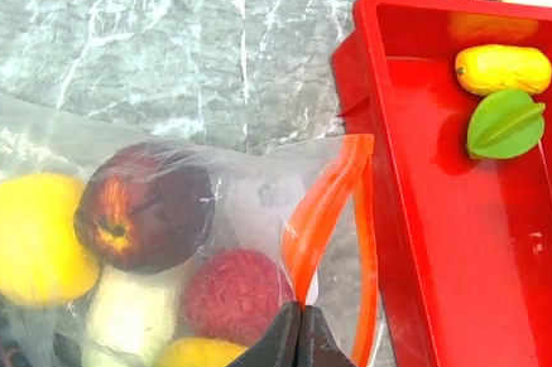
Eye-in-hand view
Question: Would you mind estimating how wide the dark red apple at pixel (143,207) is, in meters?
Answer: 0.073m.

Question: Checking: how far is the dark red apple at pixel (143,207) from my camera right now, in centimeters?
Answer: 28.1cm.

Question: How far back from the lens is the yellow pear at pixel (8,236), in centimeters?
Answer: 25.8cm.

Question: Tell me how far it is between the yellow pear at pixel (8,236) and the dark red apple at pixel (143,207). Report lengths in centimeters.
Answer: 7.0cm.

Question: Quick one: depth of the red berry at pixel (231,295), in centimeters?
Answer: 27.9cm.

